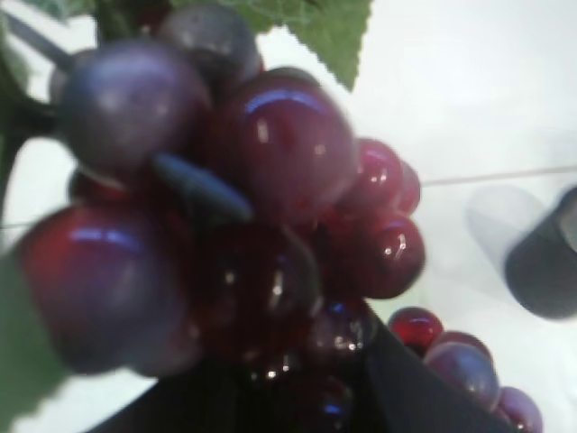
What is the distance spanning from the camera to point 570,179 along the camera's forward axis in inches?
18.31

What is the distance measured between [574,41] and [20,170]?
0.67 metres

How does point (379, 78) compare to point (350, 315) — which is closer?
point (350, 315)

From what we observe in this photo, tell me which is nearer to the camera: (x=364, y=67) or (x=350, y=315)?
(x=350, y=315)

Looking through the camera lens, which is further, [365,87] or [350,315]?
[365,87]

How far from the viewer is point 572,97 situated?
519 mm

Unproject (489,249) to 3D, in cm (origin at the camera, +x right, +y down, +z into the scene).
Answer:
(19.1, 4.5, 42.6)

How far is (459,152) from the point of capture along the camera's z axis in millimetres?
481

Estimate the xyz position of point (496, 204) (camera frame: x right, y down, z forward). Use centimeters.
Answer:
(20.9, 0.2, 45.0)

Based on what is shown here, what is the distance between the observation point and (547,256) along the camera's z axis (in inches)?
14.33

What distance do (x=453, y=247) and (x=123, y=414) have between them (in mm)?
405

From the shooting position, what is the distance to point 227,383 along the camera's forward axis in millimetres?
75

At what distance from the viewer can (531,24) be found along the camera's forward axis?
579 millimetres

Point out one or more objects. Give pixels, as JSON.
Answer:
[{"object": "green leaf", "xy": [329, 32]}, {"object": "grapes", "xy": [225, 230]}]

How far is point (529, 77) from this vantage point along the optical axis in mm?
535

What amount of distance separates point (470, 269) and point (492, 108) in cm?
20.5

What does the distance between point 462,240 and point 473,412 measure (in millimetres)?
391

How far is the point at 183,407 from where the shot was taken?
0.222ft
